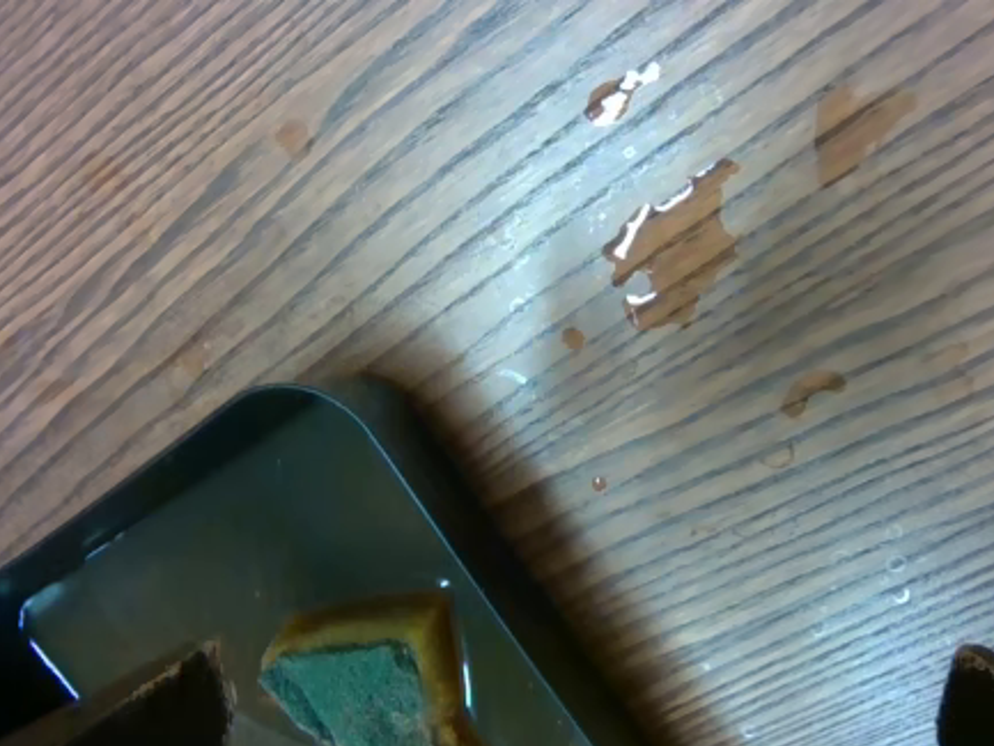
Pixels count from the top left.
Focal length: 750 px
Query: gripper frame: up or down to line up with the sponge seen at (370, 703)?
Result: Down.
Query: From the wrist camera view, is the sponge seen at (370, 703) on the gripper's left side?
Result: Yes.
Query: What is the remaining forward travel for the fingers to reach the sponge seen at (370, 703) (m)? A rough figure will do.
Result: 0.09 meters.
